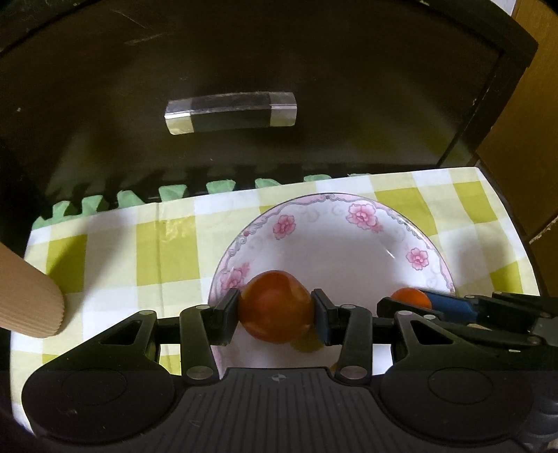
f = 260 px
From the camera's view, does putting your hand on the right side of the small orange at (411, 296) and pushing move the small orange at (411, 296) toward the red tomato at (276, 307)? Yes.
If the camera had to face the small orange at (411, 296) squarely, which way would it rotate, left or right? Right.
